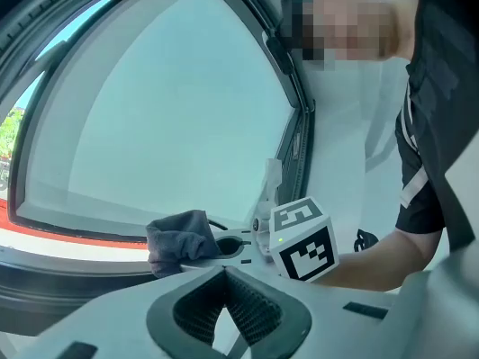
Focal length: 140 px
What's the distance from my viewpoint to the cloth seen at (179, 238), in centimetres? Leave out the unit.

16.0

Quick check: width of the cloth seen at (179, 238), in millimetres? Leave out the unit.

87

